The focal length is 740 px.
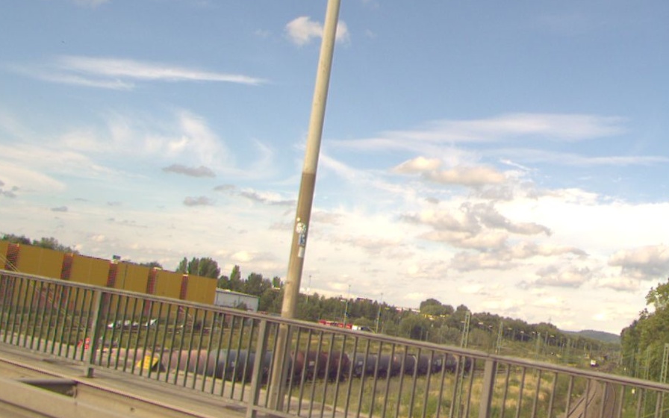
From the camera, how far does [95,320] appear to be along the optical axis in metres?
8.75

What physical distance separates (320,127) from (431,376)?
9.47 ft

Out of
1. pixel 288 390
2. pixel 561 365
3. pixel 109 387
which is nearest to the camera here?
pixel 561 365

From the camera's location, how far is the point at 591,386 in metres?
5.09

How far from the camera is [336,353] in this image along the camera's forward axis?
6.75m

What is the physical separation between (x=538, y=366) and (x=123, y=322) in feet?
16.1

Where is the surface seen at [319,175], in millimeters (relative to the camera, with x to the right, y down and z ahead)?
(-128, -320, 7816)

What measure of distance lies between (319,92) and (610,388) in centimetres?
422

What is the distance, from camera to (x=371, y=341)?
6403 millimetres

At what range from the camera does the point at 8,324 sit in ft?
32.2

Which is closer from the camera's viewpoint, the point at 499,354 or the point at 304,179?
the point at 499,354

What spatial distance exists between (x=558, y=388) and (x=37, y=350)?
794 centimetres

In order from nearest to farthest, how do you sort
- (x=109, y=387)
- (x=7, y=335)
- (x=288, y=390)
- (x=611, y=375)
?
(x=611, y=375), (x=288, y=390), (x=109, y=387), (x=7, y=335)

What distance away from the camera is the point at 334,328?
665 cm

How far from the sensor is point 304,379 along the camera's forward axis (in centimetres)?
676

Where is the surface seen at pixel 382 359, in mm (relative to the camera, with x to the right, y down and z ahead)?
(413, 1252, 6359)

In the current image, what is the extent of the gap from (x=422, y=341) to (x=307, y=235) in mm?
1964

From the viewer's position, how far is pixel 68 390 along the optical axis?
7847 millimetres

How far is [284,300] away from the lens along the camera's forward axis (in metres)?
7.46

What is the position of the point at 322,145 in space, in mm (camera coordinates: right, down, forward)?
(-89, -603, 7729)

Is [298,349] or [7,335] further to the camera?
[7,335]

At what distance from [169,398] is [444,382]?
337 cm
